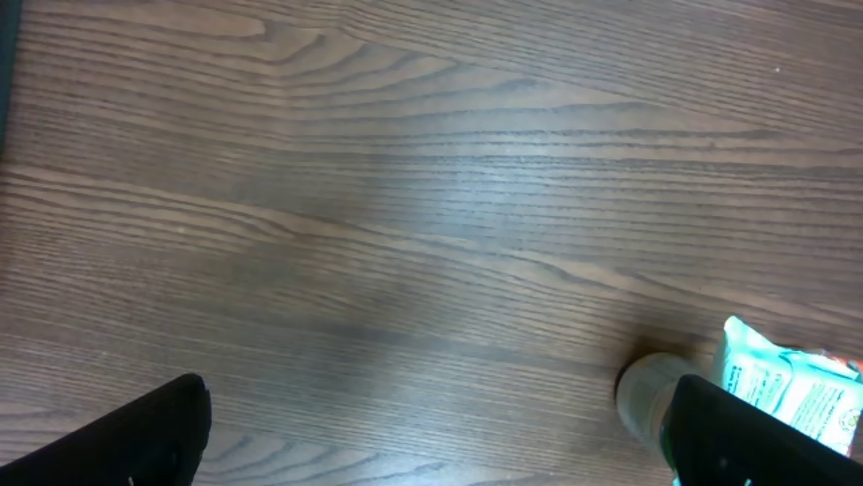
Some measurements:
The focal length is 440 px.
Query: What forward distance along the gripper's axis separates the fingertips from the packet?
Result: Approx. 9.4 cm.
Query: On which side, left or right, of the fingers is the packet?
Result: Right.
